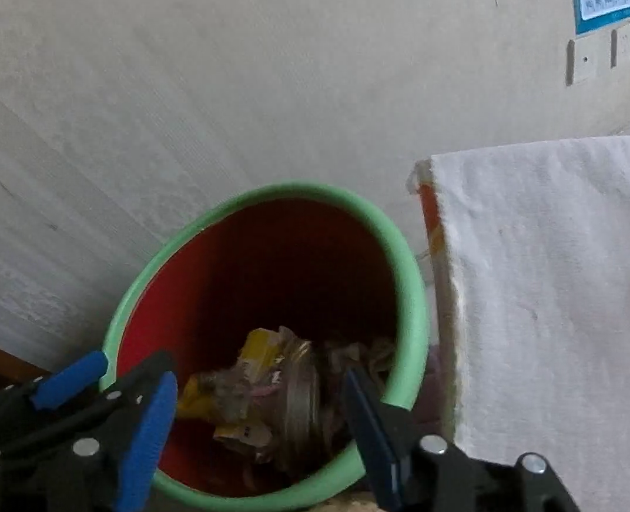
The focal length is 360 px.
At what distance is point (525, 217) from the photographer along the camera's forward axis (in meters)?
0.22

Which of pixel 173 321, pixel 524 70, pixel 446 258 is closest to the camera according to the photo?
pixel 446 258

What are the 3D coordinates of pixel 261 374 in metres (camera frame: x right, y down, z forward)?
(-0.045, 0.103, 0.300)

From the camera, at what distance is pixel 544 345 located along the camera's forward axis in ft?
0.58

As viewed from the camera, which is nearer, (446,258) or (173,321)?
(446,258)

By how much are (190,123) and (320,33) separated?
15.4cm

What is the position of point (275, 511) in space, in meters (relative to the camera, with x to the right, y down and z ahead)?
(-0.016, 0.134, 0.155)

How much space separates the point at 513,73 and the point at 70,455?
57.4cm

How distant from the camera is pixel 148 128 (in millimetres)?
305

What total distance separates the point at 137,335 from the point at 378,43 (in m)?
0.37

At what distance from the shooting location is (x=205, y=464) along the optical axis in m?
0.26

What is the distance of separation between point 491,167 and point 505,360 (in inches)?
5.73

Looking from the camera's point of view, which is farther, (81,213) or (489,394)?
(81,213)

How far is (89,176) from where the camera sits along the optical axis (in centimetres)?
31.1

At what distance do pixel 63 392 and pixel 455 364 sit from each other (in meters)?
0.22

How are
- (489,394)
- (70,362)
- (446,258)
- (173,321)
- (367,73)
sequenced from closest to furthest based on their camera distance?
(489,394), (446,258), (173,321), (367,73), (70,362)

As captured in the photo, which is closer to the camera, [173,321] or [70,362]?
[173,321]

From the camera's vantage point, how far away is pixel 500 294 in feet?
0.66

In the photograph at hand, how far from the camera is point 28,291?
0.37 meters

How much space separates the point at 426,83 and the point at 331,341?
31.5cm

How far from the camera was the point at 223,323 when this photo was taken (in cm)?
36.0

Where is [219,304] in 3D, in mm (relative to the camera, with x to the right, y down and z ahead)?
(-95, 48, 349)

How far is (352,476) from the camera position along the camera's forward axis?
15.6 centimetres
